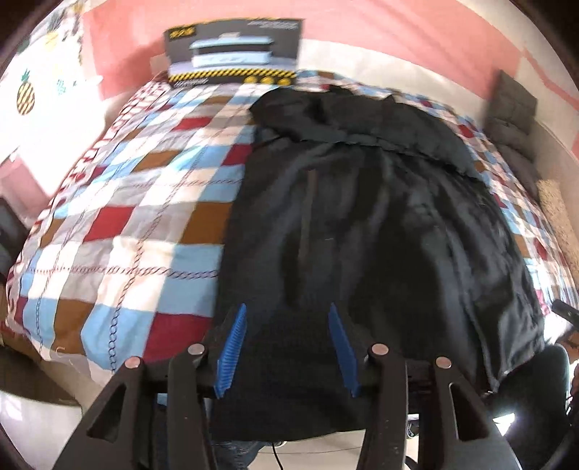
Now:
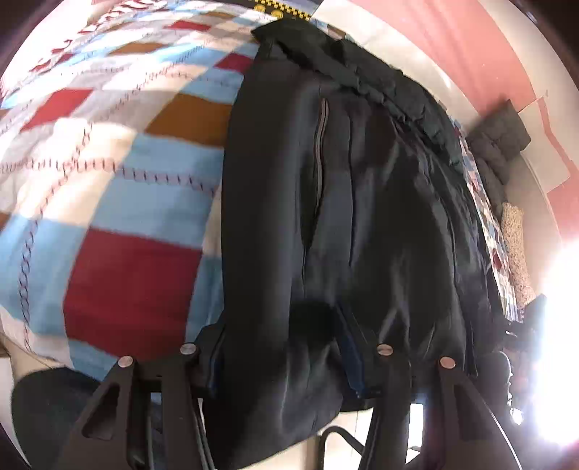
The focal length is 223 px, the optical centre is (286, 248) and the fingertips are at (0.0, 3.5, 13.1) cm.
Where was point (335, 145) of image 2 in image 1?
[320, 214]
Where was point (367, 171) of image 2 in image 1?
[352, 229]
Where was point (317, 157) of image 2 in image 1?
[302, 232]
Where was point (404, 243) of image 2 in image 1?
[392, 285]
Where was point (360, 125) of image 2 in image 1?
[348, 184]
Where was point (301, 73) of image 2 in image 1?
[290, 149]
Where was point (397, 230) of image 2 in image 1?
[383, 275]
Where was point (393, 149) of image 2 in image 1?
[381, 194]
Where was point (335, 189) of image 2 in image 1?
[318, 257]
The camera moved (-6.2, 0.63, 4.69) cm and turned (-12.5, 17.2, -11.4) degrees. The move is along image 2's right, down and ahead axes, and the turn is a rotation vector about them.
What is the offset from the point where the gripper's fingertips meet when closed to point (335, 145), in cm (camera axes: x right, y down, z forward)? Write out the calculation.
In image 1: (320, 214)
Lens distortion: small
Corrected for the turn = (320, 214) rotated by (12.5, -17.2, 11.4) degrees = (264, 163)
Shift in x = 264 - 335 = -71 px
Pixels from centre = 264 - 286 = -22 px
Depth = (focal length * move right - pixels from centre * move ahead) / shift = (223 * (-6.2) - (-22) * 4.69) / (-71) = (-1382.6 - (-103.18)) / (-71) = -1279.42 / (-71) = 18.0 cm
Right of the camera ≈ 4.4 cm
Down from the camera ≈ -9.1 cm
From the fingertips = (right, down, depth) - fingertips = (4.4, -9.1, 18.0) - (0.0, 3.5, 13.1) = (4.4, -12.6, 4.9) cm
Would the fingertips close on that exact spot? no
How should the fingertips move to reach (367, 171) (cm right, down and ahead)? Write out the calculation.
In image 1: (352, 229)
Lens distortion: small
Corrected for the turn = (352, 229) rotated by (12.5, -17.2, 11.4) degrees = (292, 187)
Shift in x = 292 - 367 = -75 px
Pixels from centre = 292 - 286 = 6 px
Depth = (focal length * move right - pixels from centre * move ahead) / shift = (223 * (-6.2) - 6 * 4.69) / (-75) = (-1382.6 - 28.14) / (-75) = -1410.74 / (-75) = 18.8 cm
Right of the camera ≈ 7.5 cm
Down from the camera ≈ -7.1 cm
From the fingertips = (right, down, depth) - fingertips = (7.5, -7.1, 18.8) - (0.0, 3.5, 13.1) = (7.5, -10.6, 5.7) cm
Would the fingertips close on that exact spot? no
